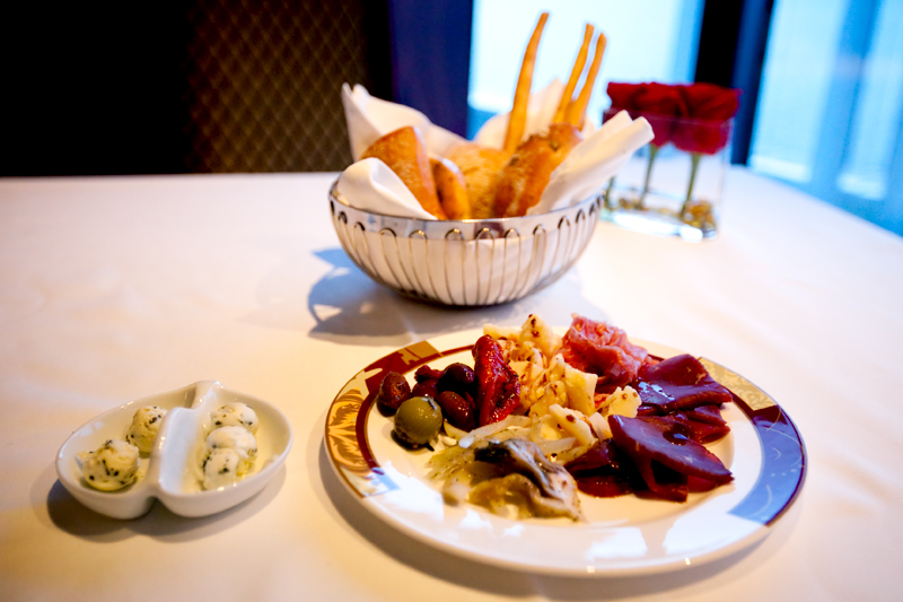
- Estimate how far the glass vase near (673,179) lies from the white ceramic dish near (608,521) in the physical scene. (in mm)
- about 594 millimetres
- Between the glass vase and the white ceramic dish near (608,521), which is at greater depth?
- the glass vase
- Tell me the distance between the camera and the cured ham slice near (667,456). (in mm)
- about 366 millimetres
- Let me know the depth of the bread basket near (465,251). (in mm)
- about 507 millimetres
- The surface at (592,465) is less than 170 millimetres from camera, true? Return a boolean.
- false
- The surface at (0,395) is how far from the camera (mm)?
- about 460 millimetres
